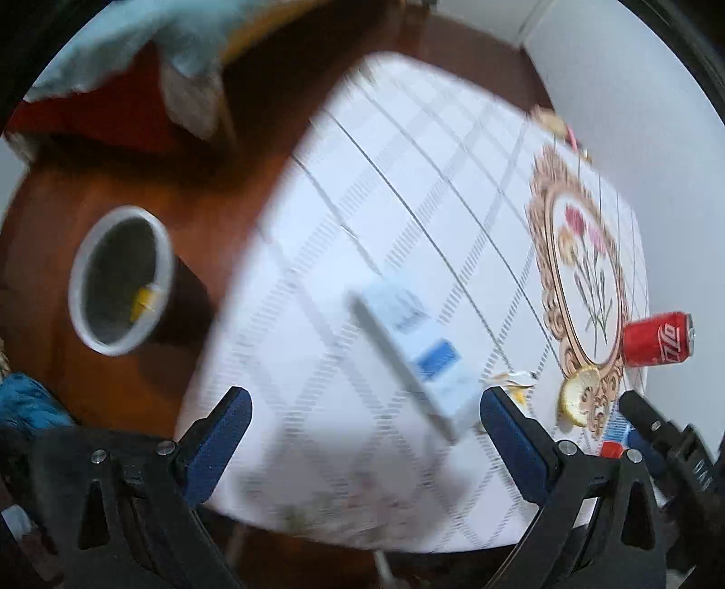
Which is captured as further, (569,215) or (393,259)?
(569,215)

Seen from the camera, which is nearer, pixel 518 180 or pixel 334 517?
pixel 334 517

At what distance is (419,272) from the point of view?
0.630 feet

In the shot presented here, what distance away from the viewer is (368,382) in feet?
0.566

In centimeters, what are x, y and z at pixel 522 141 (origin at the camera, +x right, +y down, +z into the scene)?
(18.8, -19.9, 25.0)

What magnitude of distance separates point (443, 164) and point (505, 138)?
0.115 m

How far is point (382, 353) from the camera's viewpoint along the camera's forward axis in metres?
0.177

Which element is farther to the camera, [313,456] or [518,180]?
[518,180]

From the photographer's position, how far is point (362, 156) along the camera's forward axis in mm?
203

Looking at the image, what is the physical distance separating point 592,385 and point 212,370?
33.9cm

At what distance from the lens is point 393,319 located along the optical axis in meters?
0.183

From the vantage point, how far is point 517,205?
22.4 centimetres

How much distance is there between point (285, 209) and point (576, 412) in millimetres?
314

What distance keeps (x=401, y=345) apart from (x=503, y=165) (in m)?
0.213

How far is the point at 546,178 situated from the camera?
244 millimetres

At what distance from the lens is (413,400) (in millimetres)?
175

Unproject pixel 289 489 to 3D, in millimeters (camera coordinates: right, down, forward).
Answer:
(-50, 119, 150)
